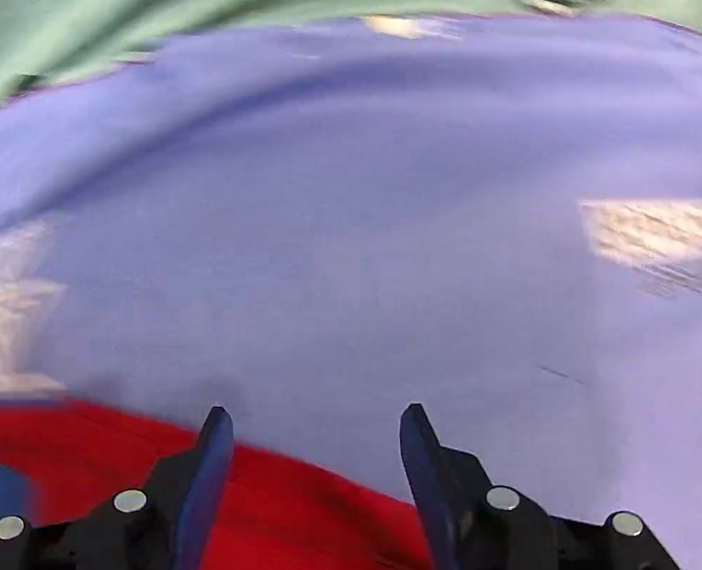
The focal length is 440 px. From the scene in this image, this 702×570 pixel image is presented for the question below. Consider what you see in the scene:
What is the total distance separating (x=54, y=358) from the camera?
198mm

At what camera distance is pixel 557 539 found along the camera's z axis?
0.069 m

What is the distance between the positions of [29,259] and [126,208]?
0.077 metres

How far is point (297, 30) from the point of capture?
0.285 m

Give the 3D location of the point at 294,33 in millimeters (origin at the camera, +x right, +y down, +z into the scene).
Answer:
(-38, -186, 283)

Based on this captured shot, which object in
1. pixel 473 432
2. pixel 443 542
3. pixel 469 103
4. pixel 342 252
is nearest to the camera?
pixel 443 542

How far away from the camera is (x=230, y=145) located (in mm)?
244

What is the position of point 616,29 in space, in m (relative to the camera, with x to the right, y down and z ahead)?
(0.242, -0.231, 0.289)

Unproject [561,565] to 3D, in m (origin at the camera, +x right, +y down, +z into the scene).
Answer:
(0.042, 0.052, 0.064)

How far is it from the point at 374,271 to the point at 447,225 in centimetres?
4.7

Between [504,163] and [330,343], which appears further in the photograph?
[504,163]

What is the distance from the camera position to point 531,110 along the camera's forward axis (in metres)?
0.250

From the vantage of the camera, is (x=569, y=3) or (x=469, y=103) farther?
(x=569, y=3)

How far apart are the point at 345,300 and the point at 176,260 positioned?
0.092 metres

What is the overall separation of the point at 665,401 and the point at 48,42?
524 mm

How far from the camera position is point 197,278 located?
0.214 metres

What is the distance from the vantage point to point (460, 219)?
224 mm

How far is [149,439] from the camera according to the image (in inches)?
7.08

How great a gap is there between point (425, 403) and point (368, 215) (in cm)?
9.9

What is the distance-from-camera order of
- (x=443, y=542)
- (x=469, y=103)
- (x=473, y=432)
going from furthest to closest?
(x=469, y=103)
(x=473, y=432)
(x=443, y=542)

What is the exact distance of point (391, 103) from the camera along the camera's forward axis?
0.250 m

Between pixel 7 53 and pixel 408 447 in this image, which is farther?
pixel 7 53

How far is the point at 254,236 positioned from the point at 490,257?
0.121 metres
